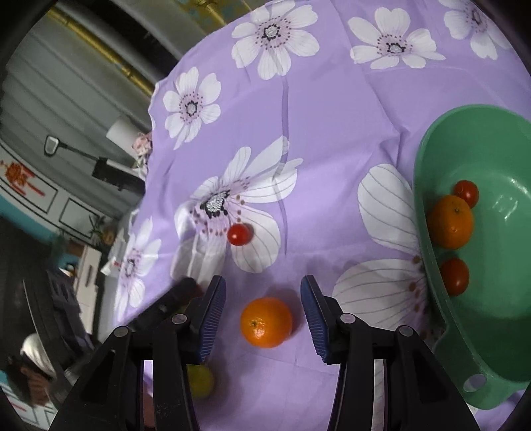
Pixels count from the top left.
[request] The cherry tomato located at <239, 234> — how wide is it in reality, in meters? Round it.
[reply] about 0.03 meters
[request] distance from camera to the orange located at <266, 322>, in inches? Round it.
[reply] about 6 inches
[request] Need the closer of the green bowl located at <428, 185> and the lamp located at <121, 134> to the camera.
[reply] the green bowl
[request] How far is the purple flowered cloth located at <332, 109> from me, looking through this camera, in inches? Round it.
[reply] about 10 inches
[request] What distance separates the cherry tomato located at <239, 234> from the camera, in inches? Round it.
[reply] about 9 inches
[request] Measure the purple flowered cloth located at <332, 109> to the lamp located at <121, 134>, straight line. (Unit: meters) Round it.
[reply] about 1.14 meters
